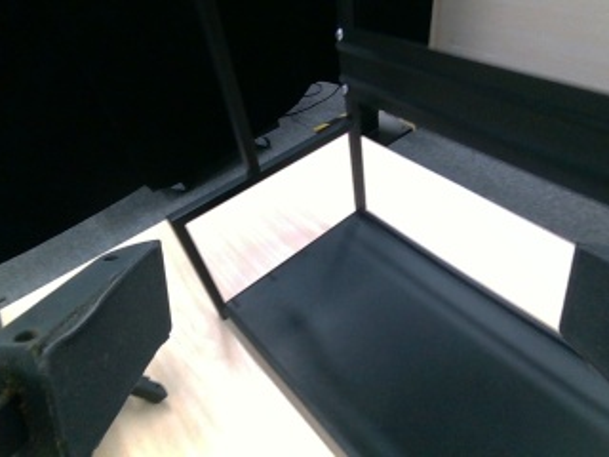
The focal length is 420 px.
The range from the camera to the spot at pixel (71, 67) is 1094 mm.
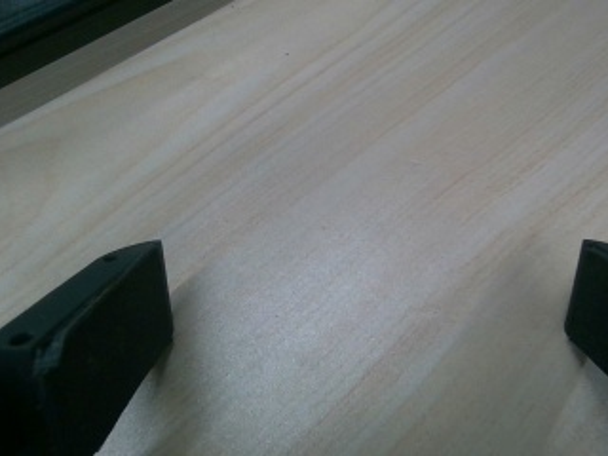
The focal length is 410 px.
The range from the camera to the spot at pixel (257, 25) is 166 mm.
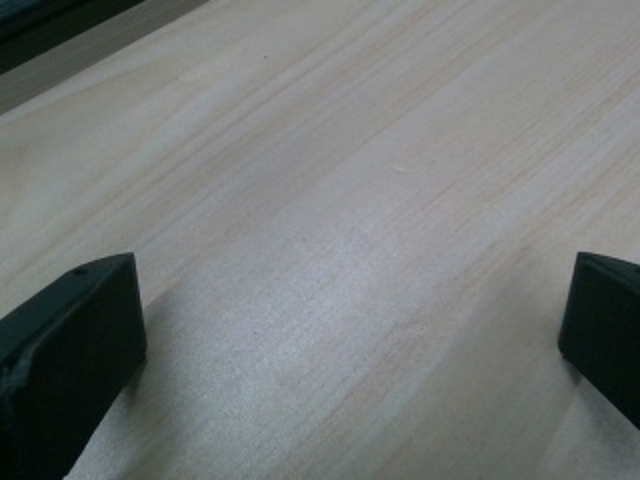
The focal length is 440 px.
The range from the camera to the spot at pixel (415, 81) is 157 mm.
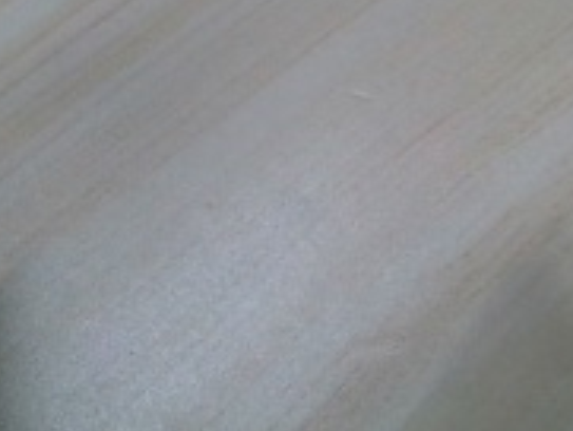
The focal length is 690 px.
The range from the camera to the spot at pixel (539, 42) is 149 mm.
